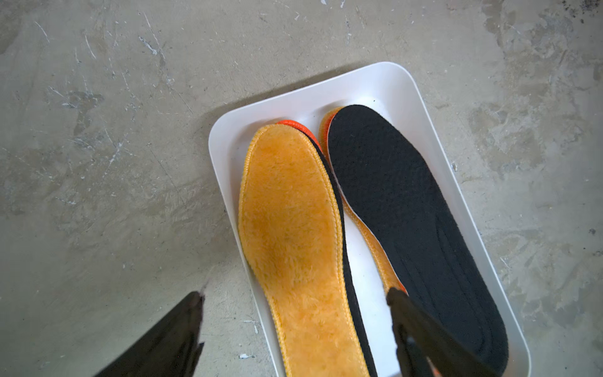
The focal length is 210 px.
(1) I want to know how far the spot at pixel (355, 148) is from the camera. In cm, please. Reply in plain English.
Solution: The camera is 18.9 centimetres from the spot at pixel (355, 148).
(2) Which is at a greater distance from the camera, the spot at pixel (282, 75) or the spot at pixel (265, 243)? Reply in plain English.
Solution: The spot at pixel (282, 75) is further away.
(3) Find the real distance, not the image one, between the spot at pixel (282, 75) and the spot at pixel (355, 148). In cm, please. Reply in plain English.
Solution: About 11.1 centimetres.
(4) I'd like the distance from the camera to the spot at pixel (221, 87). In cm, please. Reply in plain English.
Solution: The spot at pixel (221, 87) sits about 21.9 centimetres away.
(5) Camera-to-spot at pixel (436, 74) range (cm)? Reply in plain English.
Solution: 23.8 centimetres.
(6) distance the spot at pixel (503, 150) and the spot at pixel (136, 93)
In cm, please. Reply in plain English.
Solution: Straight line: 39.1 centimetres.
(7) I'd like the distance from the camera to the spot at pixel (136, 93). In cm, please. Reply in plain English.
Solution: Roughly 21.2 centimetres from the viewpoint.
